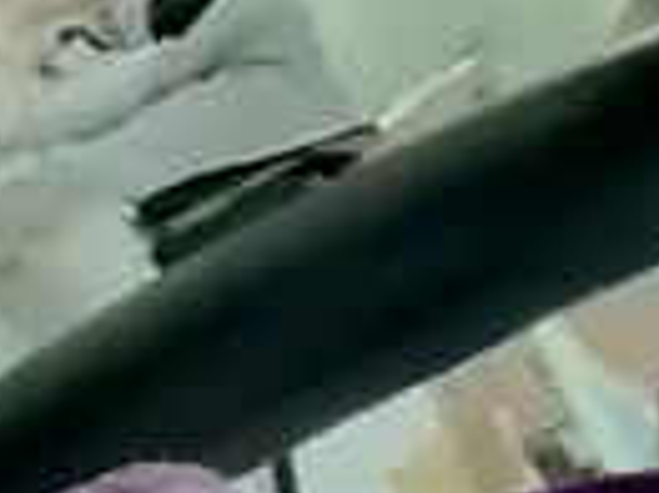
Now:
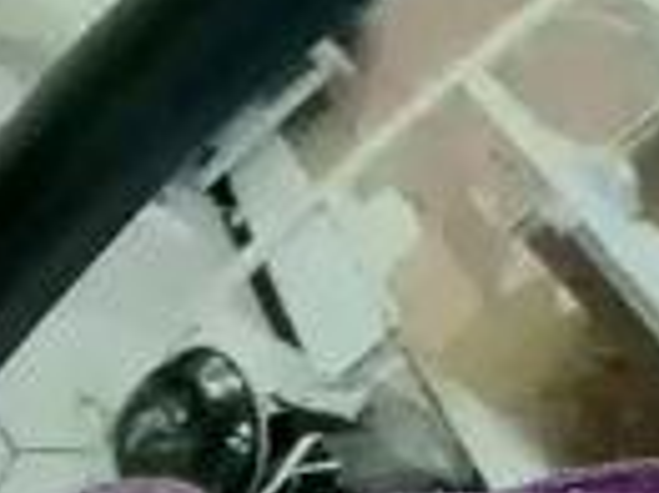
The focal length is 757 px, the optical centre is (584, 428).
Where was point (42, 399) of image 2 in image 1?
out of view
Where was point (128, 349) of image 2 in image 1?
hidden
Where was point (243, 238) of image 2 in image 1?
hidden
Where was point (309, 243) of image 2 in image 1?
hidden
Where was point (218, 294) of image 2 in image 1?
hidden
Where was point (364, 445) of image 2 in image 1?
out of view
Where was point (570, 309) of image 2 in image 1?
out of view
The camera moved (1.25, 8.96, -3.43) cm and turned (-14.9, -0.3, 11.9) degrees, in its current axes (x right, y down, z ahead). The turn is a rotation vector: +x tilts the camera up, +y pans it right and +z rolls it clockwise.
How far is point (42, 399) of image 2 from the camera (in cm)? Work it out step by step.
Same point in image 1: out of view, so can't triangulate
Depth: about 127.6 cm
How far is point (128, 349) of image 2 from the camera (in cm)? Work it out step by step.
Same point in image 1: hidden, so can't triangulate
Depth: about 165.3 cm
